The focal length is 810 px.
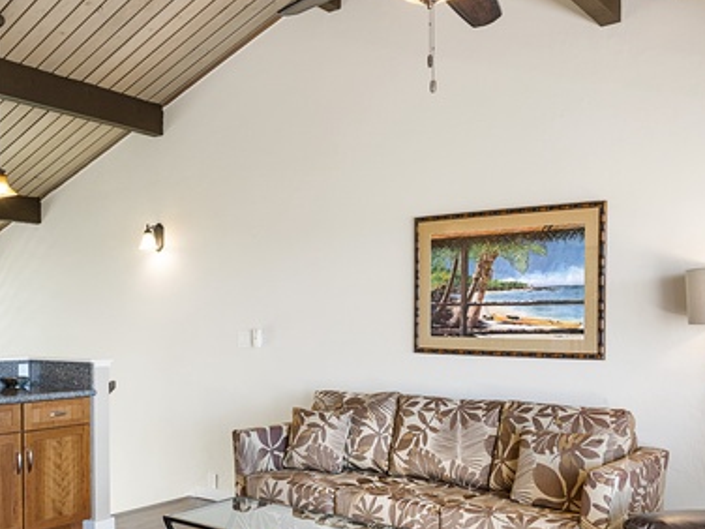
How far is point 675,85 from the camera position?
14.8 ft

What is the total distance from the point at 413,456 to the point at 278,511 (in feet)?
3.46

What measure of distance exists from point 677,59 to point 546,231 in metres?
1.02

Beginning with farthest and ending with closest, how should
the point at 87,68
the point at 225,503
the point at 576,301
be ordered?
the point at 87,68
the point at 576,301
the point at 225,503

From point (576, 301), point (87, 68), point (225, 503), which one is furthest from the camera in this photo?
point (87, 68)

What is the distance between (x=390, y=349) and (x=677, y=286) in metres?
1.68

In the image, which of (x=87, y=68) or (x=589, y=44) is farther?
(x=87, y=68)

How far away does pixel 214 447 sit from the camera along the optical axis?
19.5 feet

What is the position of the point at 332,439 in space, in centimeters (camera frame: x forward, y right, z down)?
(475, -13, 105)

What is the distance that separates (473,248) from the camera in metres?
5.01

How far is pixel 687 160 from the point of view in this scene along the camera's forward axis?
4.44 m

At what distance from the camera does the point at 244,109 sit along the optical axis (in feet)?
20.0

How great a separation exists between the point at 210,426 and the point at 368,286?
5.58 ft

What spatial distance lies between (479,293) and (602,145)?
1015mm

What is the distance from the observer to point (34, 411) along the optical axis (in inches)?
177

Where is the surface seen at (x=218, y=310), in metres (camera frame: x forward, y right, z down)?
(6.07, -1.03, 0.36)

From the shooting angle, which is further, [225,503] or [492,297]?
[492,297]

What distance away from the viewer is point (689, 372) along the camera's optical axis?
14.2 ft

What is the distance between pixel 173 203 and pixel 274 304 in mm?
1316

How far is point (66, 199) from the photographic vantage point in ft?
23.1

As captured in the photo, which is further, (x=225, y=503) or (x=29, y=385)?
(x=29, y=385)

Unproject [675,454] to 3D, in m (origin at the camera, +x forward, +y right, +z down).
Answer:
(4.31, 1.60, 0.99)

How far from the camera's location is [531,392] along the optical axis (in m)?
4.75
